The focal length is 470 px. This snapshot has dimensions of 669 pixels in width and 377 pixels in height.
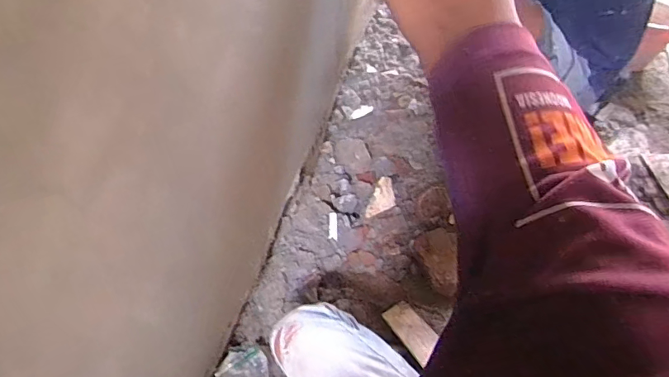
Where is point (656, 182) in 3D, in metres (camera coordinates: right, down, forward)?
(0.893, -0.017, 1.295)

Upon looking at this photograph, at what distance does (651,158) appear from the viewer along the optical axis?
53.62 inches

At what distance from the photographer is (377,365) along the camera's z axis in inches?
27.77

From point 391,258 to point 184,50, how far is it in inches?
29.91

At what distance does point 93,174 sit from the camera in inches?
14.47

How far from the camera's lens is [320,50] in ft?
3.234

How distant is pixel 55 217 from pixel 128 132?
9.3 centimetres

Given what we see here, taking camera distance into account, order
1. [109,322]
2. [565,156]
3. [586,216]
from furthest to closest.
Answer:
[109,322], [565,156], [586,216]

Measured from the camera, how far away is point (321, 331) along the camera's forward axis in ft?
2.480

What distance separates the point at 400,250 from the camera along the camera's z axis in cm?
110.0

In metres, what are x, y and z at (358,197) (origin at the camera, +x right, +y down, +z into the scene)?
(0.062, 0.022, 1.194)

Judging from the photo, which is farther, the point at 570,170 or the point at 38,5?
the point at 38,5

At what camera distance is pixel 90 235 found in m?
0.384

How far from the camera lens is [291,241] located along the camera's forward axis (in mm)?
1078

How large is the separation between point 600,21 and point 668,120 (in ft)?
2.245

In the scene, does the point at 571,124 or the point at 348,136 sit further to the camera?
the point at 348,136

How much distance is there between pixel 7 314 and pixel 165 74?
22.8 cm

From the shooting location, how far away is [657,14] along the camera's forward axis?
4.945 ft

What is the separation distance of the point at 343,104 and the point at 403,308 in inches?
24.92

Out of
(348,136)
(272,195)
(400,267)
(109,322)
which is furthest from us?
(348,136)

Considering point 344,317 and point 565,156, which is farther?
point 344,317

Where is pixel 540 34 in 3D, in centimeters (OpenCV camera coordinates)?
(44.0, -32.9, 99.5)

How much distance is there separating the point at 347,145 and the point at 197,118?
764 mm
